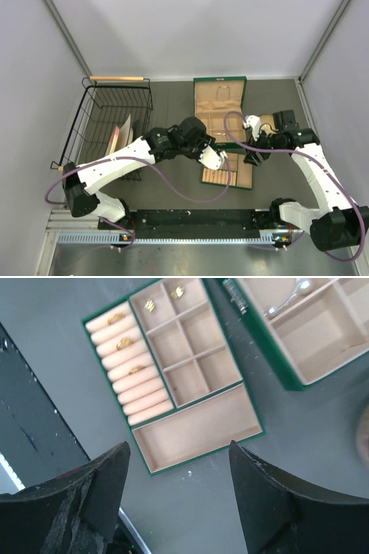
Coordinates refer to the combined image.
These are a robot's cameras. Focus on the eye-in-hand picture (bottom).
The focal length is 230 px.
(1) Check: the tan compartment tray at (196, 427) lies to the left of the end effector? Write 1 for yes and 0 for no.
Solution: 0
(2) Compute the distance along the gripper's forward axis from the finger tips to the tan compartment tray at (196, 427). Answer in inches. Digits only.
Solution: 3.9
